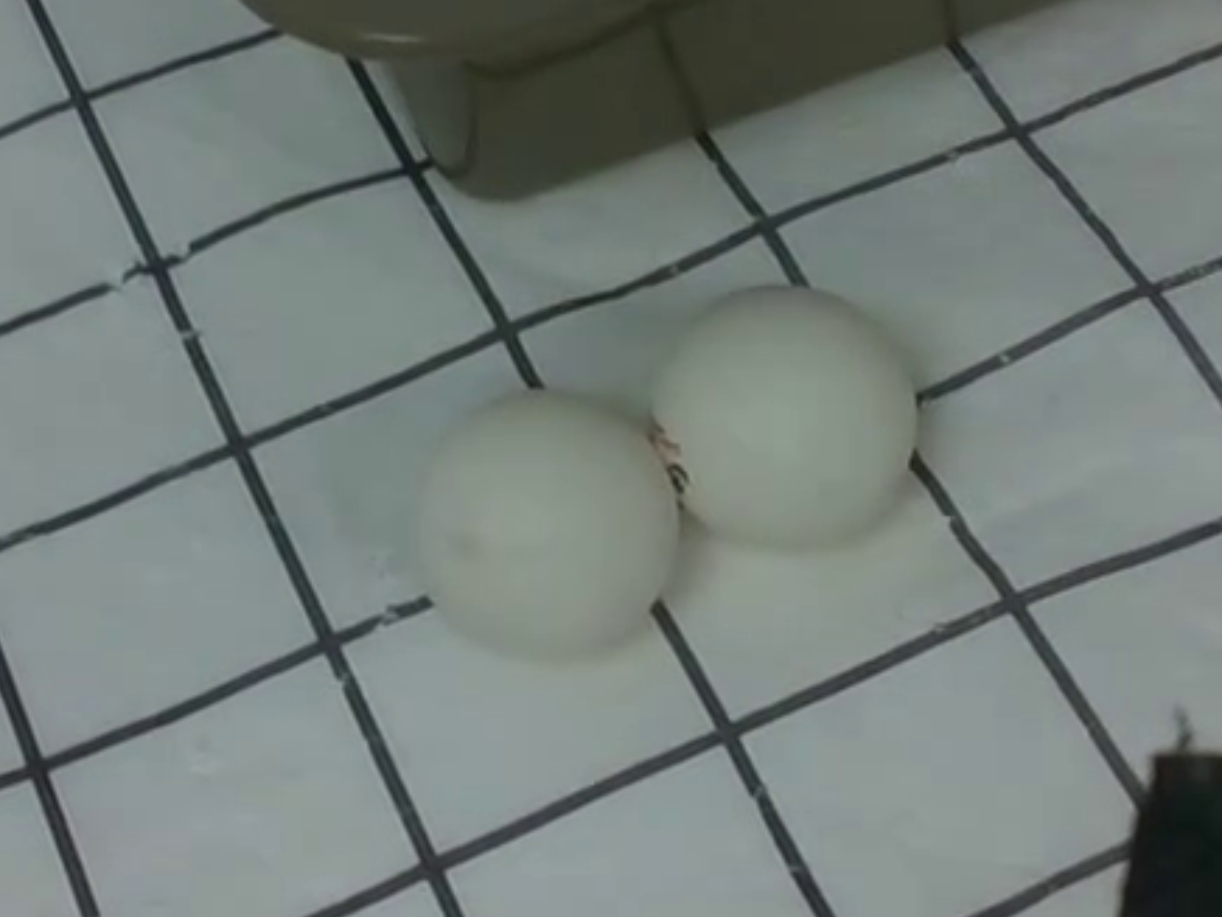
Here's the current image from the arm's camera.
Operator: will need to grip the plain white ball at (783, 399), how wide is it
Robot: Approx. 1.5in
